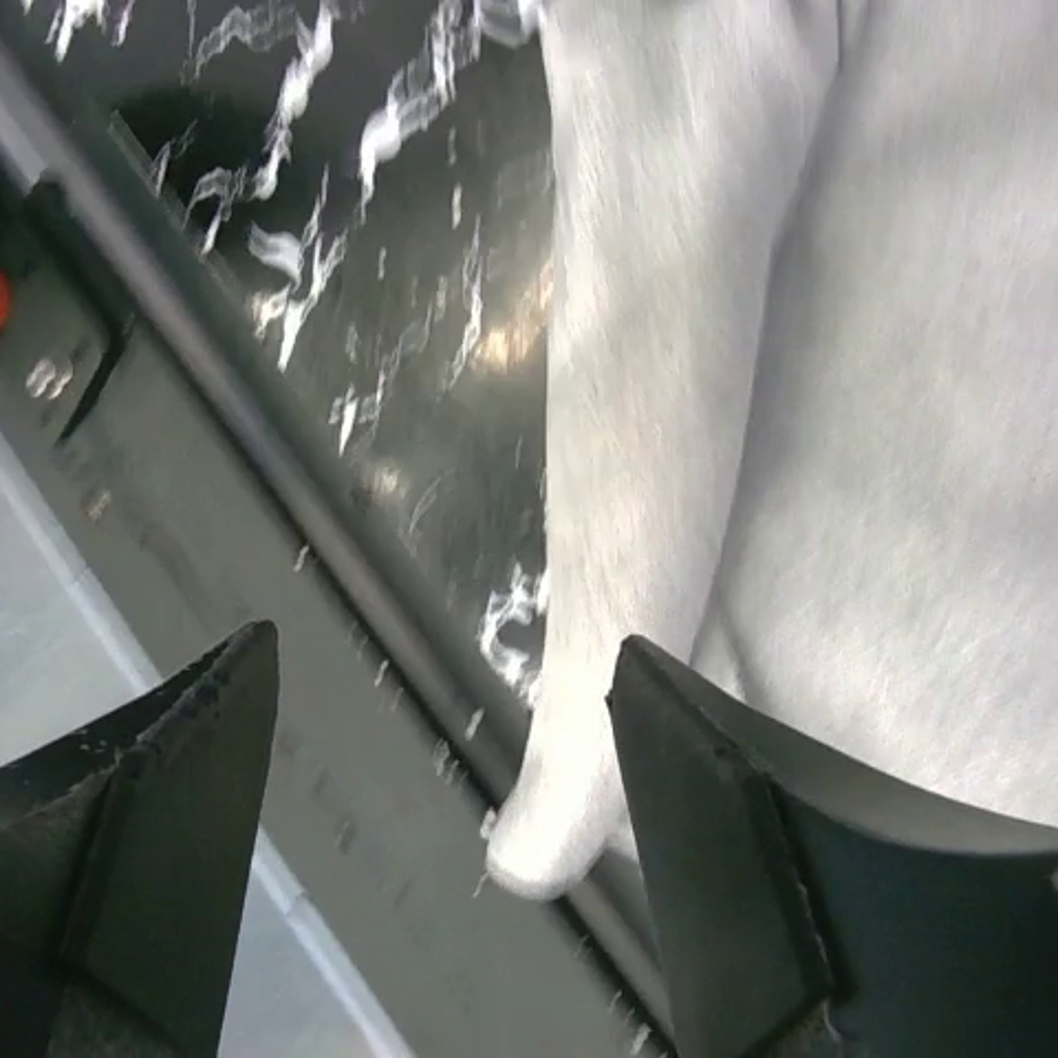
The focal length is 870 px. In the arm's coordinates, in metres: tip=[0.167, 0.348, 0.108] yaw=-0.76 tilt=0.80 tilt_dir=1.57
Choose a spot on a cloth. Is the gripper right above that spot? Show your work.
Cloth: pixel (845, 331)
Where the gripper would land: (611, 543)
Error right in the image ≈ 0.040 m
Error up in the image ≈ 0.048 m
Image right, in the arm's axes = (cos(yaw), sin(yaw)) = (cos(-0.76), sin(-0.76)) = (0.725, -0.689)
Image up, in the arm's axes = (-sin(yaw), cos(yaw)) = (0.689, 0.725)
Move = error right × image right + error up × image up = 0.040 × (0.725, -0.689) + 0.048 × (0.689, 0.725) = (0.062, 0.007) m
Goal = tip + move = (0.167, 0.348) + (0.062, 0.007) = (0.229, 0.355) m
Distance to move = √(0.062² + 0.007²) = 0.062 m
Lined up (within 0.02 m)? 0.062 ≥ 0.02, so no
